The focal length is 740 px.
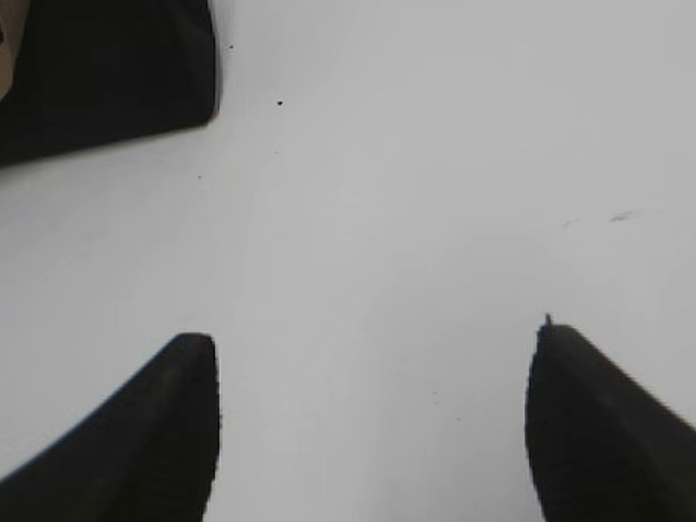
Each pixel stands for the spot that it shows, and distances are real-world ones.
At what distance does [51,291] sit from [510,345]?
0.251 meters

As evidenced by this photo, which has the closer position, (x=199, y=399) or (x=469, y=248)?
(x=199, y=399)

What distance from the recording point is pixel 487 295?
1.263ft

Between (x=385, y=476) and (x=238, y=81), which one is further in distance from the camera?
(x=238, y=81)

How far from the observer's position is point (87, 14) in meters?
0.406

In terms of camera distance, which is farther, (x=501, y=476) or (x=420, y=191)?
(x=420, y=191)

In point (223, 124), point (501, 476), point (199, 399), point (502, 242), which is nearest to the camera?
point (199, 399)

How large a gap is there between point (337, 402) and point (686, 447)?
11.33 inches

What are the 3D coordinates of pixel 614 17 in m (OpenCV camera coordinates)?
(0.179, -0.164, 0.485)

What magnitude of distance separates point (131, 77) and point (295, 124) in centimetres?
10.0

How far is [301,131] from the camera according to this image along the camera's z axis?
46.1cm

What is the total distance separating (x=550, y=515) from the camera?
0.364 ft

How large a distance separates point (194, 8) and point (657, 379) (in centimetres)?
34.5

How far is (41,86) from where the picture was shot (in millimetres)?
430

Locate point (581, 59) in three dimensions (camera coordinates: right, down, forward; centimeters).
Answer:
(15.1, -13.0, 46.8)

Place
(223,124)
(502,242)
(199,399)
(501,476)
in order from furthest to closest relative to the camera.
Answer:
(223,124)
(502,242)
(501,476)
(199,399)

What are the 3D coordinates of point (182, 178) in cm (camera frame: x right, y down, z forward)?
(-10.0, -5.0, 45.1)

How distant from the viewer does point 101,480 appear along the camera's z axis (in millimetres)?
79

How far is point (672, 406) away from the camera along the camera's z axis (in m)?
0.343

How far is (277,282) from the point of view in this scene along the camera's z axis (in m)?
0.404

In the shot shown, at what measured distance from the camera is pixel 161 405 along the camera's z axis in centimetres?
9.4

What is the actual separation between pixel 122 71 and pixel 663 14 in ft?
1.145

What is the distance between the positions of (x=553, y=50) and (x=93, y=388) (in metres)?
0.344
